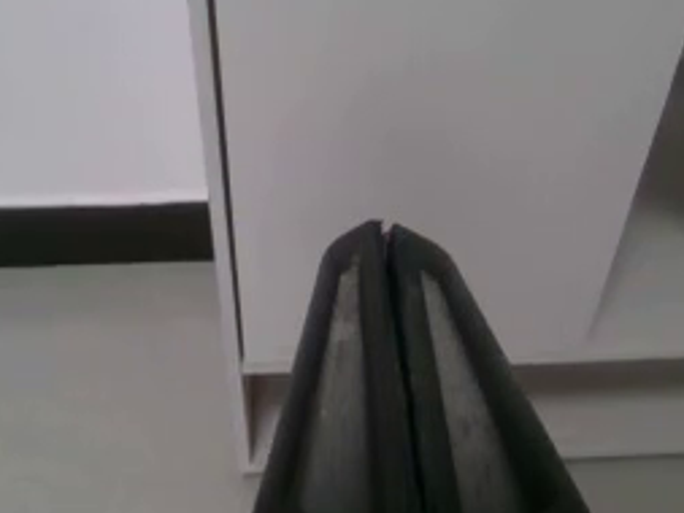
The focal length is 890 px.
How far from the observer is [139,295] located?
930 millimetres

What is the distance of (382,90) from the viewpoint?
1.754 feet

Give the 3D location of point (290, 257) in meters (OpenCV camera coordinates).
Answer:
(-0.037, 0.001, 0.612)

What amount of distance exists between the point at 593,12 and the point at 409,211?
170mm

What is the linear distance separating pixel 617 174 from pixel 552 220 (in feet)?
0.174

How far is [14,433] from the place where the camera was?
0.813 m

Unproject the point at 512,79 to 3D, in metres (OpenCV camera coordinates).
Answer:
(0.102, -0.107, 0.540)

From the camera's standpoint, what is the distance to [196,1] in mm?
475

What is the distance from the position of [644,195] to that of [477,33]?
39.8 centimetres

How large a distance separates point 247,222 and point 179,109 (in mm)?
309

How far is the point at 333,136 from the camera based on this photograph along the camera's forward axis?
55.2 centimetres

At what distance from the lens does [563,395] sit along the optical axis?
84.3cm

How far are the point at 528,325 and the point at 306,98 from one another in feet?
0.890

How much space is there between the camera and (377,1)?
49.7 cm

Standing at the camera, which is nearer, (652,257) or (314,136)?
(314,136)

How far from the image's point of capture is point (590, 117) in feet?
1.856

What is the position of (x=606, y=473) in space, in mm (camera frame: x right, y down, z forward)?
(245, 203, 818)

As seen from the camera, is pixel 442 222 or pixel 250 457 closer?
pixel 442 222

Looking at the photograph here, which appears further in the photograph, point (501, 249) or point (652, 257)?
point (652, 257)

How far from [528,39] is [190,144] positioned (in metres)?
0.451

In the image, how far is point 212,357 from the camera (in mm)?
874
